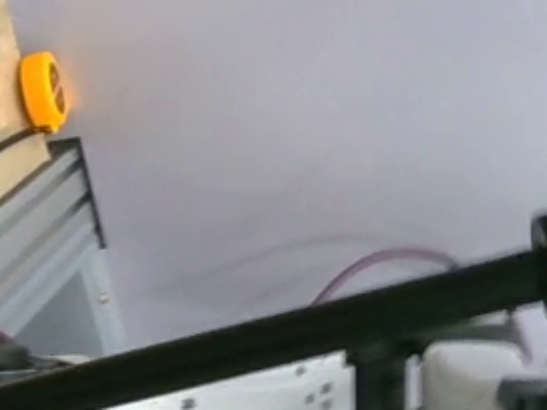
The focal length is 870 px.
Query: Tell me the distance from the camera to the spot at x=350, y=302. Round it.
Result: 16 centimeters.
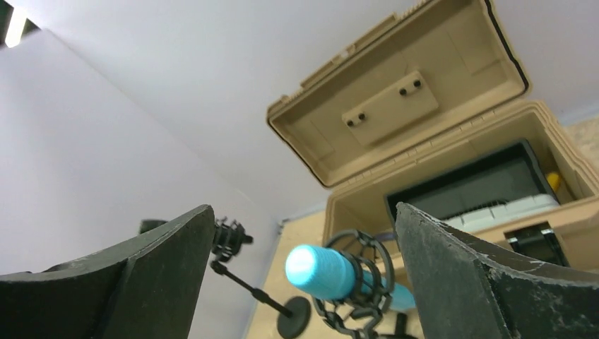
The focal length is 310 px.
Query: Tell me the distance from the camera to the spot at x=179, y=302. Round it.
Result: 11 centimeters.
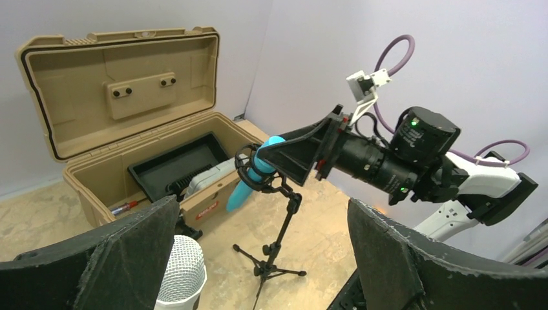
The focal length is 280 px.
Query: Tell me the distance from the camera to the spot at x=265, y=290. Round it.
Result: 66 centimeters.
